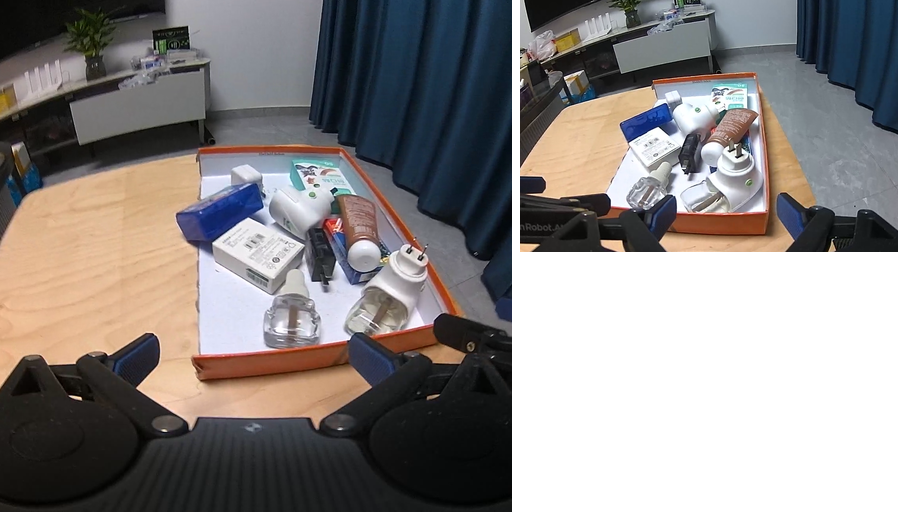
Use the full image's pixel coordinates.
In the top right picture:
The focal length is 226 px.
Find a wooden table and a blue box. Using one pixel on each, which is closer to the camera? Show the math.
Wooden table: at (580, 144), depth ≈ 39.3 cm
Blue box: at (647, 120), depth ≈ 34.5 cm
Compare the depths: 34.5 < 39.3
Closer: blue box
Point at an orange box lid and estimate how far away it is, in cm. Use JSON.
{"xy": [722, 222], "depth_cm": 20.9}
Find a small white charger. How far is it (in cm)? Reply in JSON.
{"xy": [672, 98], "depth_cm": 39.5}
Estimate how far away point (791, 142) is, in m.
0.907
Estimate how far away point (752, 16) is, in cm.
157.2
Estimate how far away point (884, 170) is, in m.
0.722
